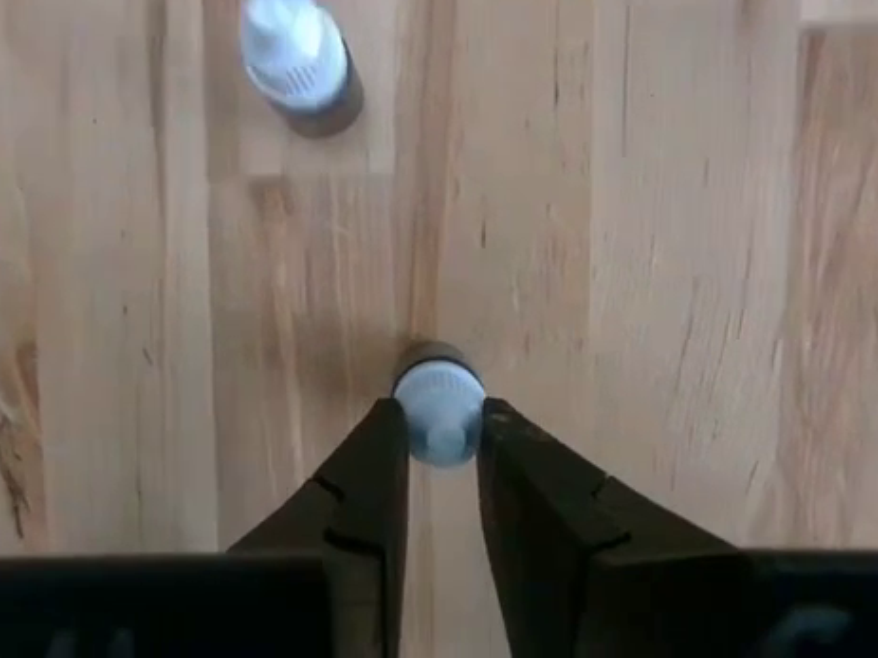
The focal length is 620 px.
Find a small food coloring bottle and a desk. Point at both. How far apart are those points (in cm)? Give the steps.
Small food coloring bottle: at (437, 406), depth ≈ 10.5 cm
Desk: at (681, 260), depth ≈ 13.7 cm
Offset in the image plane ≈ 6.4 cm
Depth offset = 13.7 - 10.5 = 3.2 cm
Straight-line distance = √(offset in the image plane² + depth offset²) = √(6.4² + 3.2²) = 7.2 cm
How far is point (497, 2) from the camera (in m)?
0.135
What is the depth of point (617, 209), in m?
0.137
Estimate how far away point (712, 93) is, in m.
0.134
